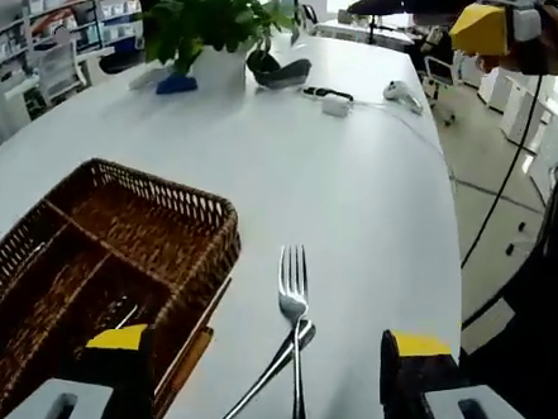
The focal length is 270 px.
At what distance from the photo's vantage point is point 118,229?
0.271 metres

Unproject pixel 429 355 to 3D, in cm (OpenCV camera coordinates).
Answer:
(5.6, 5.4, 7.7)

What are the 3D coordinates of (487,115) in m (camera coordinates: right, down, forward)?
(2.941, -1.273, 2.721)

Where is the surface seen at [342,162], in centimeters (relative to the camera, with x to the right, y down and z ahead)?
(9.5, -7.0, 39.0)

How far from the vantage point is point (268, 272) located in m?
0.250

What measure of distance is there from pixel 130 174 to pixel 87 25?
3989 mm

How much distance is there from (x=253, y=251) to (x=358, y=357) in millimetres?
145

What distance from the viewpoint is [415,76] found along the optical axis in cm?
86.5

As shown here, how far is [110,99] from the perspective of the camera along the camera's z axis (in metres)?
0.634

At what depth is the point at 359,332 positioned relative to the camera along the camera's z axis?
0.206 m

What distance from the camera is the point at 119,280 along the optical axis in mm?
211

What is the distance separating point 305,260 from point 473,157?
91.86 inches

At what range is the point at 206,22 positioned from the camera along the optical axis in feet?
1.453

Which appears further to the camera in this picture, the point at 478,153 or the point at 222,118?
the point at 478,153

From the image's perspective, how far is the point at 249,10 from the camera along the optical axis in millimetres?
424

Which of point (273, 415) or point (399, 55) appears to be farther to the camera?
point (399, 55)

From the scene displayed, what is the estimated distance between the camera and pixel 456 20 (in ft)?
0.534

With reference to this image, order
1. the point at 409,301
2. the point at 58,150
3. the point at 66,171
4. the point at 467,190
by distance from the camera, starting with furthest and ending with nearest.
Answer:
the point at 467,190
the point at 58,150
the point at 66,171
the point at 409,301

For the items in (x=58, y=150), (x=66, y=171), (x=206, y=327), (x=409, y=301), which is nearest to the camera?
(x=206, y=327)

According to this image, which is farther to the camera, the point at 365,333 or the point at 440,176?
the point at 440,176

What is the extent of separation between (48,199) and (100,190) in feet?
0.268

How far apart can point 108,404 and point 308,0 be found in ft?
18.178

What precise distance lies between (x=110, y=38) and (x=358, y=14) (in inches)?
203.34
